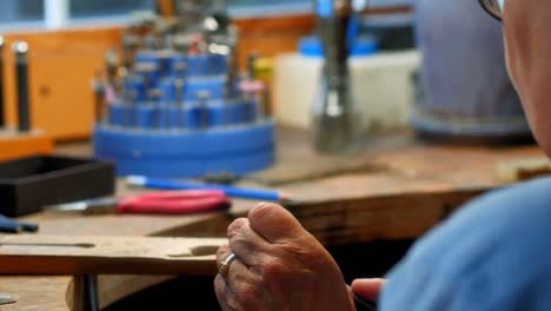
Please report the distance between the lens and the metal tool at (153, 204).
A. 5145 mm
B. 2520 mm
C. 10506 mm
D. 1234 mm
D
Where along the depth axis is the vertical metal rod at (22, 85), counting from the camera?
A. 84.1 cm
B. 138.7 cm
B
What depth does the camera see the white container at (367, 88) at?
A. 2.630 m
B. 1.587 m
B
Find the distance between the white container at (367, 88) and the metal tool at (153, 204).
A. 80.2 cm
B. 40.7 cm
B
